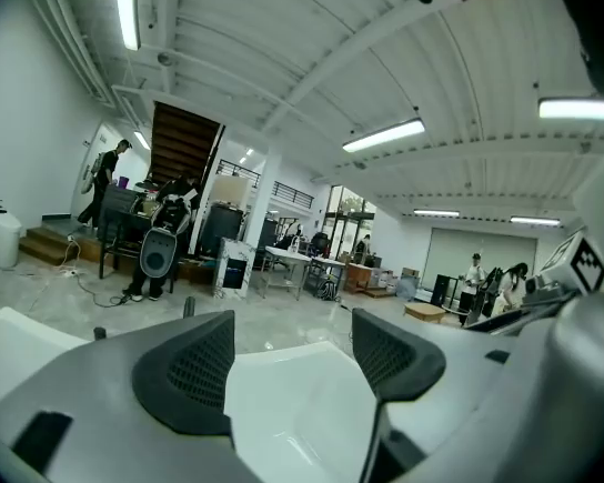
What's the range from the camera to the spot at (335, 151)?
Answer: I'd say 294.8 cm.
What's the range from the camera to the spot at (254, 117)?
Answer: I'd say 229.8 cm.
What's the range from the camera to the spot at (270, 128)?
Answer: I'd say 254.6 cm.
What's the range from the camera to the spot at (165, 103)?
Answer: I'd say 176.3 cm.
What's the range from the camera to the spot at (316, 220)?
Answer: I'd say 593.2 cm.
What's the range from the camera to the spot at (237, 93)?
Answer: I'd say 179.7 cm.
